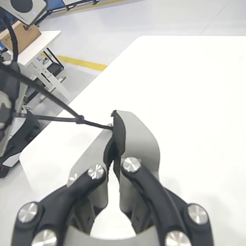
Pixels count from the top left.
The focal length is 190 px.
Prompt: pixel (68, 192) vs the desk at (234, 104), which is further away
Answer in a sentence.
Response: I'd go with the desk at (234, 104).

Prompt: Report the point-to-point distance between pixel (20, 168) and the desk at (234, 104). Answer in a sentence.
Response: It comes to 1793 mm.

Prompt: How much distance separates the camera from pixel (101, 16)? Tell me briefly.
Response: Estimated at 2894 mm.

Prompt: Depth of pixel (27, 237) from the viewer? Tell me briefly.
Response: About 59 mm.

Prompt: Estimate, in the real 3D scene, the distance from pixel (4, 177) to pixel (101, 16). Tell me briefly.
Response: Around 2737 mm.

Prompt: what is distance between pixel (27, 237) and pixel (220, 0)
Tell me briefly.
Response: Looks like 2202 mm.

